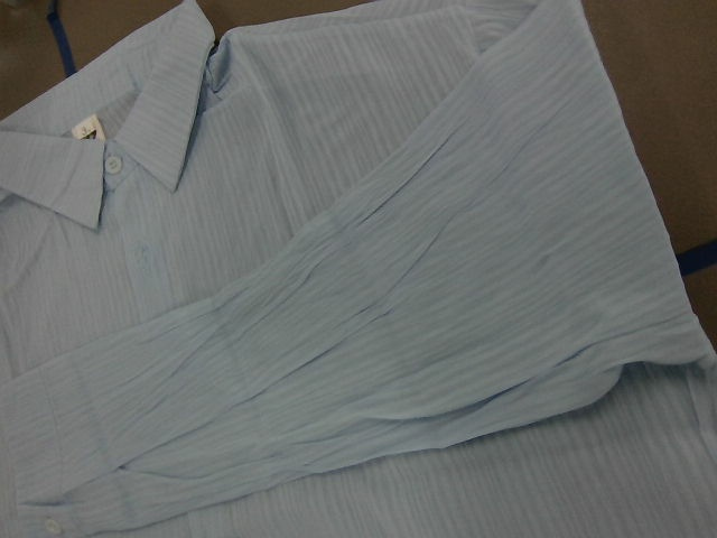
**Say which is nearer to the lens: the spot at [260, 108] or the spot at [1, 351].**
spot at [260, 108]

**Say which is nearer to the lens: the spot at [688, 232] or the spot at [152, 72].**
spot at [688, 232]

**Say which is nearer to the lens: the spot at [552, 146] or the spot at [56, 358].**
spot at [552, 146]

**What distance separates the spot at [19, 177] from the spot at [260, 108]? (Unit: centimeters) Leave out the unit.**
20.4

